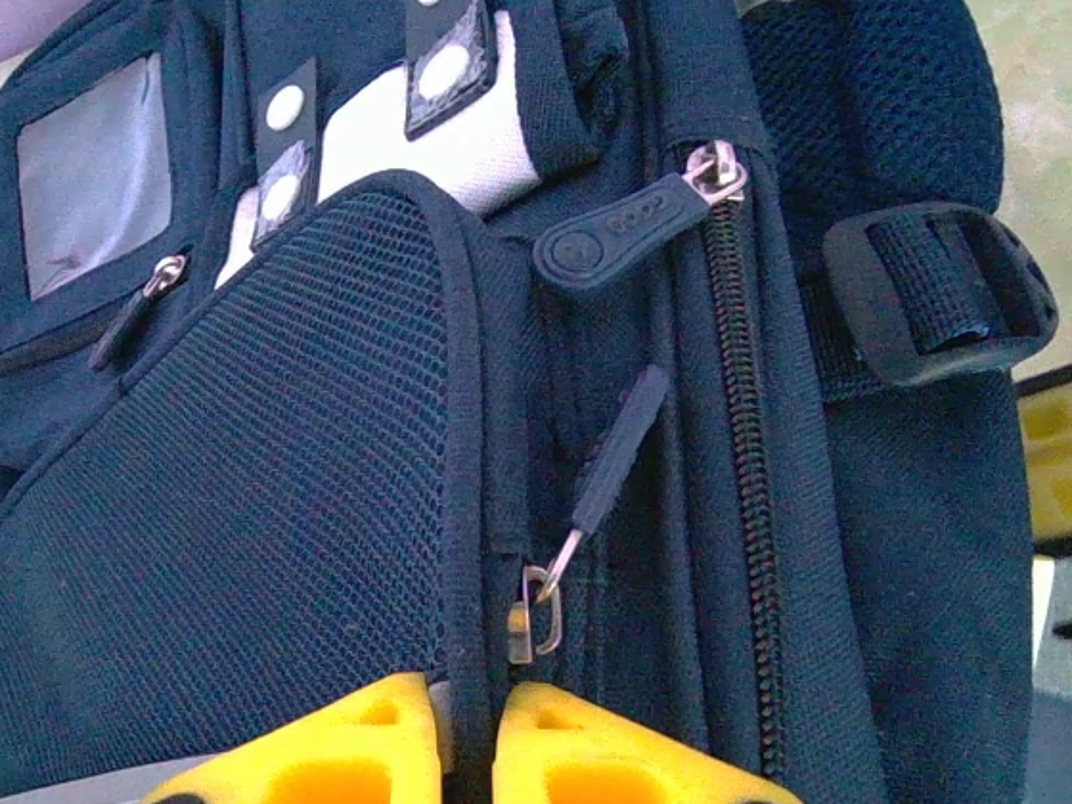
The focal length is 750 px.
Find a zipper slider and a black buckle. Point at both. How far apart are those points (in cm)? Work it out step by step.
Zipper slider: pixel (584, 251), depth ≈ 12.4 cm
Black buckle: pixel (862, 284), depth ≈ 13.9 cm
Difference in the image plane ≈ 5.4 cm
Depth difference = 13.9 - 12.4 = 1.5 cm
Distance = √(difference in the image plane² + depth difference²) = √(5.4² + 1.5²) = 5.6 cm
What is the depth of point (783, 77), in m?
0.165
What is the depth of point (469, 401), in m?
0.112
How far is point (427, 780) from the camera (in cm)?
7.0
